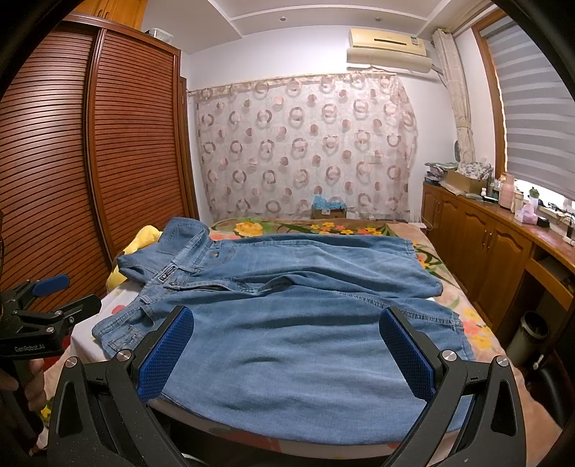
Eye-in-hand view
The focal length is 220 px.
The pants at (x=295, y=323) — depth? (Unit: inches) About 9.3 inches from the camera.
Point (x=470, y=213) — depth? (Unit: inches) About 42.9 inches from the camera.
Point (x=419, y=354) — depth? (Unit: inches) About 2.7 inches from the camera.
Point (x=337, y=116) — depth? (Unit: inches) About 69.5 inches from the camera.
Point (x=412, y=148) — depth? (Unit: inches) About 66.4 inches from the camera.
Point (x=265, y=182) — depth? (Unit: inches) About 83.5 inches from the camera.
